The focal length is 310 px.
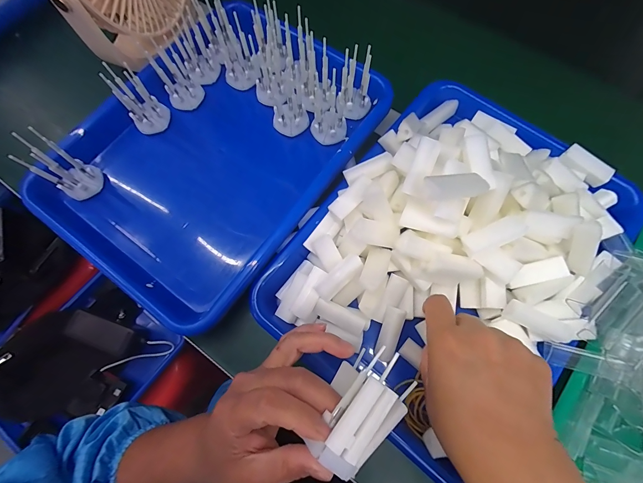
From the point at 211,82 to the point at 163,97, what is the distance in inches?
2.33

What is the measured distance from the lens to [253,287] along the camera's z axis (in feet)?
0.929

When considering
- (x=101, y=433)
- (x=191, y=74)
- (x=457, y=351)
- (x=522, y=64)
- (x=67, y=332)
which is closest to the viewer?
(x=457, y=351)

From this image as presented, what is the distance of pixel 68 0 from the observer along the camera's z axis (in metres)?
0.291

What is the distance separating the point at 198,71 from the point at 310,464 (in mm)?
390

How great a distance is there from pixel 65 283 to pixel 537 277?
828mm

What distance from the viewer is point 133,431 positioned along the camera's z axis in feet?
0.931

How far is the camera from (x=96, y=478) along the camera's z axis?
0.806 feet

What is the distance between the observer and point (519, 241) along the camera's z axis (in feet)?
0.826

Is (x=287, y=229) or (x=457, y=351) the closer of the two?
(x=457, y=351)

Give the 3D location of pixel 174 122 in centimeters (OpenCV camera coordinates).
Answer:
(-17.1, -13.8, 35.9)

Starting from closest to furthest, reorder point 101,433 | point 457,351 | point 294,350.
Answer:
1. point 457,351
2. point 294,350
3. point 101,433

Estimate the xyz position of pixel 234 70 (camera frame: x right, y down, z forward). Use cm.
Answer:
(-9.9, -19.4, 35.1)

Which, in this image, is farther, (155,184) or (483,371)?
(155,184)

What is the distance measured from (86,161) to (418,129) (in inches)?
13.94

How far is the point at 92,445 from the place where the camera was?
0.856 feet

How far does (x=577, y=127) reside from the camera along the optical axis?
17.68 inches

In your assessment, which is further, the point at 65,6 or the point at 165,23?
the point at 165,23

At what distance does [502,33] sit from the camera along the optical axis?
1.486 feet

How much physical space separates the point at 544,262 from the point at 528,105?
33.2 centimetres

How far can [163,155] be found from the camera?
373 millimetres

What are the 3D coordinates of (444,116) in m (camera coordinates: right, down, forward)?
(0.138, -0.140, 0.345)

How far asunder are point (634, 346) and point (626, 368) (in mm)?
20
